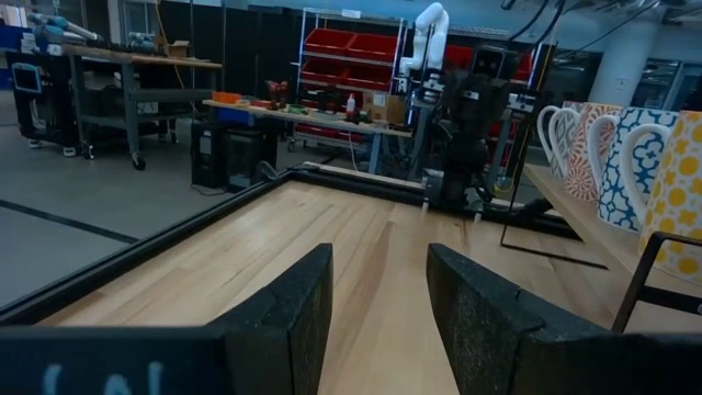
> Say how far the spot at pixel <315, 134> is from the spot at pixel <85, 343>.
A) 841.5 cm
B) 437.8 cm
B)
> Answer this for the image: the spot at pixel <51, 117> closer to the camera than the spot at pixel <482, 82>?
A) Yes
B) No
B)
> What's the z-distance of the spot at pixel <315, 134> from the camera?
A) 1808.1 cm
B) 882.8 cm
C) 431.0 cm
C)
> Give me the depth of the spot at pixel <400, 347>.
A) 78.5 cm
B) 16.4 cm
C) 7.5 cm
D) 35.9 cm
D)
